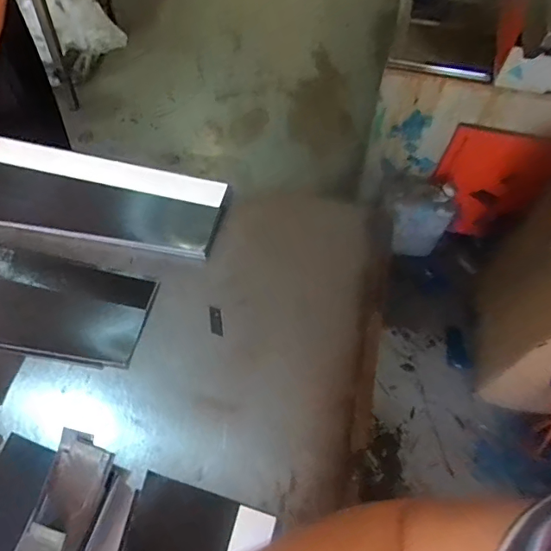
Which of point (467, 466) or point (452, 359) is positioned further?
point (452, 359)

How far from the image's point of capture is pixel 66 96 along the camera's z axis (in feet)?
5.91

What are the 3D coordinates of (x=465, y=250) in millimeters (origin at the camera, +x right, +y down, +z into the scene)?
(555, -68, 1535)

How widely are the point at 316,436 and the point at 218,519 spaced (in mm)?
153

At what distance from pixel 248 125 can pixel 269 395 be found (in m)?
1.40

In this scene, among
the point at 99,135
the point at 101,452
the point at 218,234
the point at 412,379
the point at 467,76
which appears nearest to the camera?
the point at 101,452

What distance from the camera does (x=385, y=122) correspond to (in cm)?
139.1

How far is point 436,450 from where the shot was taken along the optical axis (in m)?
1.31

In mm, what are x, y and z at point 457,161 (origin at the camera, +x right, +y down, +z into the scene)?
(457, -285, 1349)

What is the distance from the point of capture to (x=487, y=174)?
1342 mm

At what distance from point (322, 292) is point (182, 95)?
1.52m

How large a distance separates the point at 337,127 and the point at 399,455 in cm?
113.6

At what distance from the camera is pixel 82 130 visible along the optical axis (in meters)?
1.87

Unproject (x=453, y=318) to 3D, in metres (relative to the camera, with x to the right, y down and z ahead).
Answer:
(0.521, 0.134, 1.514)

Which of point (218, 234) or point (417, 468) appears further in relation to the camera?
point (417, 468)

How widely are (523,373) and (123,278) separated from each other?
3.295 feet

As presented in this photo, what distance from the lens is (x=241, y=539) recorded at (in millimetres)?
505

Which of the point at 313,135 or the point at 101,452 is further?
the point at 313,135

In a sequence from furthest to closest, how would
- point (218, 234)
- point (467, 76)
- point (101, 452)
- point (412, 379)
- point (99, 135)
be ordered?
point (99, 135), point (412, 379), point (467, 76), point (218, 234), point (101, 452)

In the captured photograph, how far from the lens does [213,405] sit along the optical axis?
1.972 ft

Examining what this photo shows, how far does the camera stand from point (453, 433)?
1.33 meters

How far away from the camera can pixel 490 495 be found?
4.115 ft

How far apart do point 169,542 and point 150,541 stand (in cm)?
2.1
